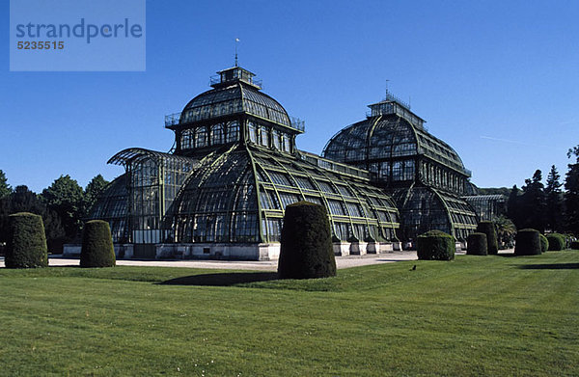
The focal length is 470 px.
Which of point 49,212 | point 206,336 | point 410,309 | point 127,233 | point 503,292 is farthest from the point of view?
point 49,212

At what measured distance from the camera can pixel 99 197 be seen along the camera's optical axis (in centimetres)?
5878

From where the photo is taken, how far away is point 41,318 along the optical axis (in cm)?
1530

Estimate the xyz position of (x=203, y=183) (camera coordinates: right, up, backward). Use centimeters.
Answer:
(-943, 53, -5159)

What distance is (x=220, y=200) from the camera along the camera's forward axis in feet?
159

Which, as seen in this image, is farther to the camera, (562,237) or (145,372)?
(562,237)

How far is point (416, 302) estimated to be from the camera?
1847 cm

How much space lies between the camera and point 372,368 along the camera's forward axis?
10031 mm

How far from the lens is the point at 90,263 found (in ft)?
114

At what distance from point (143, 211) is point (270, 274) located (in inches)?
1114

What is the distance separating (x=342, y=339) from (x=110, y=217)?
48299 mm

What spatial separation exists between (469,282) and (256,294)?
12.3 m

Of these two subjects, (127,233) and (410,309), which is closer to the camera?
(410,309)

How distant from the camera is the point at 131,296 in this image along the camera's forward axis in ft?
67.3

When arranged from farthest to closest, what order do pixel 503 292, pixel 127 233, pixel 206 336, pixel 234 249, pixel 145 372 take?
pixel 127 233 > pixel 234 249 > pixel 503 292 > pixel 206 336 > pixel 145 372

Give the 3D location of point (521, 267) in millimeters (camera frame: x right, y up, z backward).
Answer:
(17783, -6063, -36219)

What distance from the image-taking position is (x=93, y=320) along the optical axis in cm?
1488

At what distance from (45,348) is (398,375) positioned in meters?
8.42

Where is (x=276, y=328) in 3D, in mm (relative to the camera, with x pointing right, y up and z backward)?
(-382, -4103, -13859)

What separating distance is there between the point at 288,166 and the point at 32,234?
2987 centimetres

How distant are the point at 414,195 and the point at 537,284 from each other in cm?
5287

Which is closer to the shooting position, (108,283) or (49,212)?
(108,283)

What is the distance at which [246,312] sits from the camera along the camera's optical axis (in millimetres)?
16375
